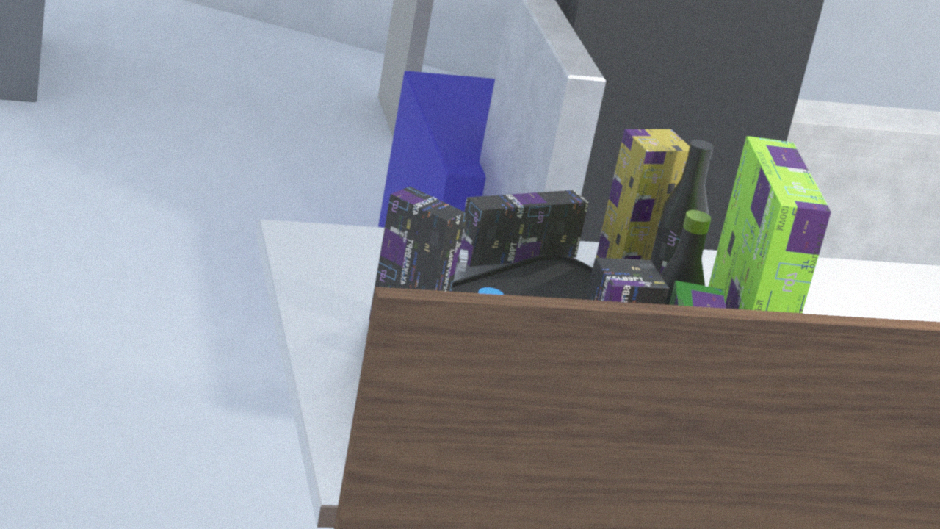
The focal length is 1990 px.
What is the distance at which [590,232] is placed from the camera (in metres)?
4.101

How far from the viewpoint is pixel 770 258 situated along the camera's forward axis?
2306 millimetres

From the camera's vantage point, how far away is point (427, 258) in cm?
239.3

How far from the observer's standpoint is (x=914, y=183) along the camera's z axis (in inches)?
177.64

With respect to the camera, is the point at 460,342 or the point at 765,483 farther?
the point at 765,483

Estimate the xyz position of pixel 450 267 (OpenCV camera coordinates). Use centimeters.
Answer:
(-2.4, 0.4, 241.0)

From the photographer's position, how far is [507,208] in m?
2.637

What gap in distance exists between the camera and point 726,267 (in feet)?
8.089

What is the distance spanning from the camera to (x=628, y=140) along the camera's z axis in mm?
2637

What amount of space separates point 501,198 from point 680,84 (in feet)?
4.579

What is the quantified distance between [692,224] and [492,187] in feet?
5.414

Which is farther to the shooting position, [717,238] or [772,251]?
[717,238]

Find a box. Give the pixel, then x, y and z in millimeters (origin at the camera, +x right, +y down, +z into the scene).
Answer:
[640, 192], at (225, -95, 2622)

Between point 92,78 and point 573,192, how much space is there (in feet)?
8.865

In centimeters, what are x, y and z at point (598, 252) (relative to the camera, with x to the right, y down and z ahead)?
(17.7, -1.7, 272.5)

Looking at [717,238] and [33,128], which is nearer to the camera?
[717,238]

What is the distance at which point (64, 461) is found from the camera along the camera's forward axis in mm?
3594

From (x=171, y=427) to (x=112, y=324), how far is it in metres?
0.393
